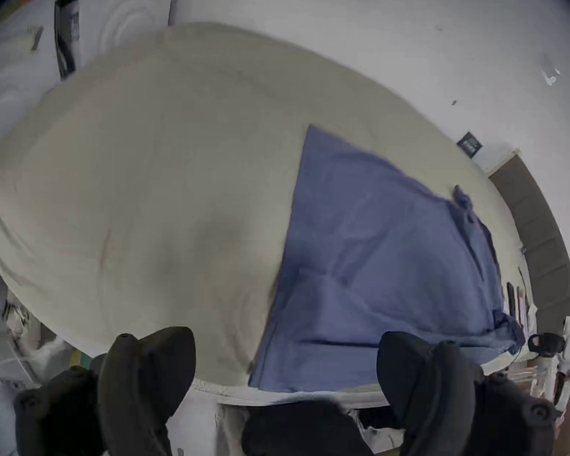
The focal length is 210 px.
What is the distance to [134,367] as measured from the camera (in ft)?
0.143

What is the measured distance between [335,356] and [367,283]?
97 mm

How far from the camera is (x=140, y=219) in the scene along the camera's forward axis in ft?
0.610

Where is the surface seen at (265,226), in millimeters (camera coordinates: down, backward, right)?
(-2, -229, -22)

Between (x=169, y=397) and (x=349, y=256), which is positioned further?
(x=349, y=256)

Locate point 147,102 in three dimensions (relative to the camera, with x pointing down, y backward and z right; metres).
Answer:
(-0.216, -0.261, -0.232)

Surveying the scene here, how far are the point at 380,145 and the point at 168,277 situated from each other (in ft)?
1.521

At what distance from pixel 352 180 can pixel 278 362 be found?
26.4cm

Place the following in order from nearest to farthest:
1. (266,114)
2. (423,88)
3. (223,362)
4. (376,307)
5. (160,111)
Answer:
1. (223,362)
2. (376,307)
3. (160,111)
4. (266,114)
5. (423,88)

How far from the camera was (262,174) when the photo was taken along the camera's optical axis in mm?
260

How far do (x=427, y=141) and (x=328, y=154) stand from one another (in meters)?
0.562

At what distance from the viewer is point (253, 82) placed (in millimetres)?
371

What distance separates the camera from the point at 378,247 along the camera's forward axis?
265 millimetres

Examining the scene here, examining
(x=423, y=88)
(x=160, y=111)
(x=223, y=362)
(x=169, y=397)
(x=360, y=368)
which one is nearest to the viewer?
(x=169, y=397)

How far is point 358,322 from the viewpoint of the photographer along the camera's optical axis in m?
0.213

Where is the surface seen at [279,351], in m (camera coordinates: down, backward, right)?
(0.119, -0.178, -0.006)

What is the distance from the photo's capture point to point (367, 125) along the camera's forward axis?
1.443ft

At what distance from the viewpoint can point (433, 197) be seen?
0.370 m

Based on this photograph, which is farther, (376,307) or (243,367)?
(376,307)

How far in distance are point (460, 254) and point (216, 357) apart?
46.3cm

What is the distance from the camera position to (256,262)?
8.19 inches

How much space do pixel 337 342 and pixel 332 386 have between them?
0.054 metres

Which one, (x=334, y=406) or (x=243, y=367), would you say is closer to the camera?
(x=243, y=367)
